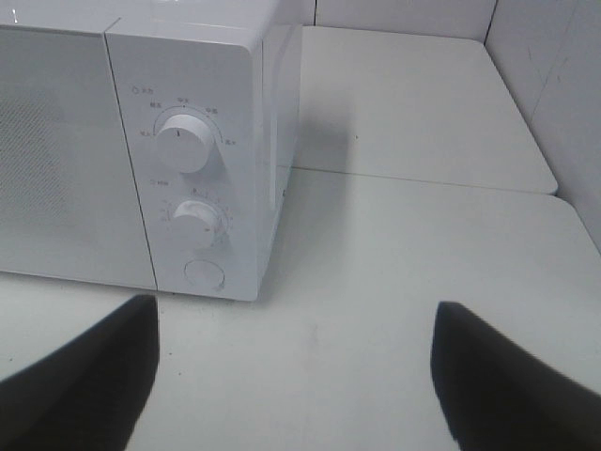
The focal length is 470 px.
Which direction, right or left, do you sweep the small round button seen at (203, 272) to get it closer to the gripper, as the camera sees it?
a) right
b) left
a
Would swinging the camera right bring the small round button seen at (203, 272) closer to the middle of the image?
a) yes
b) no
b
